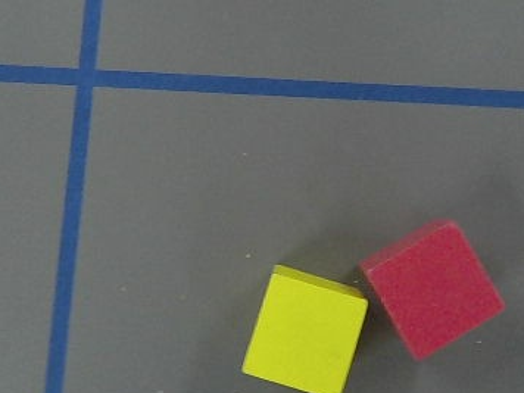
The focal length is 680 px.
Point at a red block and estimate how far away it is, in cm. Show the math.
Position in the image: (430, 280)
Edge pixels: (405, 239), (461, 334)
Size in the image = sqrt((461 - 405)^2 + (334 - 239)^2) = 110 px
True size ≈ 5.0 cm
Depth = focal length * true size / size in the image = 680 * 5.0 / 110 = 30.9 cm
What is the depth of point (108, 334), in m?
0.370
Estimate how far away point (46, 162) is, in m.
0.380
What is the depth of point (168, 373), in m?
0.368
